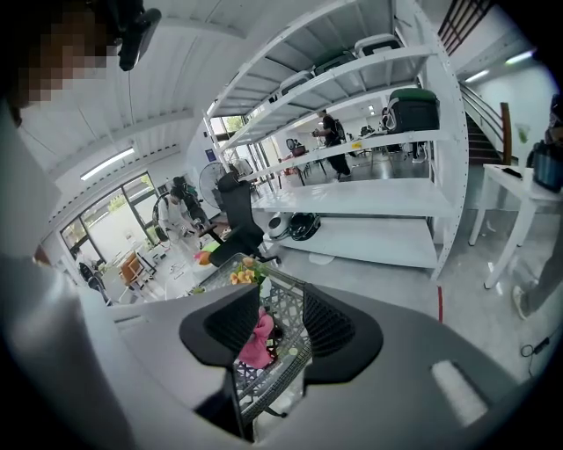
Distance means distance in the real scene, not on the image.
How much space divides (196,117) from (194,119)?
0.113 metres

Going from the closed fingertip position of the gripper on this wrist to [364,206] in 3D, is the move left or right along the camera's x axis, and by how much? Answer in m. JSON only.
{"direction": "right", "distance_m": 0.559}

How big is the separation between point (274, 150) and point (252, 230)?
6.051 m

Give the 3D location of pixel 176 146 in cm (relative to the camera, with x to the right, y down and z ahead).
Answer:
(-331.9, -225.7, 316.0)

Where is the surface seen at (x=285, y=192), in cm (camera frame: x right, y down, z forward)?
(3.3, -33.2, 168.2)

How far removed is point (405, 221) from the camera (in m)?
1.069

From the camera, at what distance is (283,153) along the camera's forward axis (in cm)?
620.0

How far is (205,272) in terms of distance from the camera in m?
1.402

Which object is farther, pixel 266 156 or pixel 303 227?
pixel 266 156

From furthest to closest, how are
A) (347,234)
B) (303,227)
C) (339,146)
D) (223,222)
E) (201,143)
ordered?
(201,143) > (223,222) > (303,227) > (347,234) > (339,146)

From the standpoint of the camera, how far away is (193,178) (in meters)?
3.616

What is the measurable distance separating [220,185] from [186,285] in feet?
4.191

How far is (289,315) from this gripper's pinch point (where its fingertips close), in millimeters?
357

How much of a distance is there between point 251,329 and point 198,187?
15.220 ft

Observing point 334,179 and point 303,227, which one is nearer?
point 303,227

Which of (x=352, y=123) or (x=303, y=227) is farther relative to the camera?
(x=352, y=123)

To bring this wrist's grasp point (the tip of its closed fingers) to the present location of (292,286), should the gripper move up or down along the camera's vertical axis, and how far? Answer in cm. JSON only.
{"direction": "down", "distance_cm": 19.8}

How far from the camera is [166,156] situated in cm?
301.3

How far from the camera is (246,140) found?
1.410 meters

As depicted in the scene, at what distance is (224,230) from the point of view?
110.33 inches

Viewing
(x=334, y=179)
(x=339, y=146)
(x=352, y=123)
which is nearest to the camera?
(x=339, y=146)

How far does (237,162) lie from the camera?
4.653 metres

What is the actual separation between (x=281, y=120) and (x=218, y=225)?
293.8 cm

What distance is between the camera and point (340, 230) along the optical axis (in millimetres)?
1350

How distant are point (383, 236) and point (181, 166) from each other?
16.362 feet

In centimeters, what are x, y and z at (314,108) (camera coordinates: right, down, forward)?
(30.0, -104.6, 102.5)

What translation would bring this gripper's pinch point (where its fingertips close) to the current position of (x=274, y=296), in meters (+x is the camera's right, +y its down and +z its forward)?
(-0.026, 0.235, 0.339)
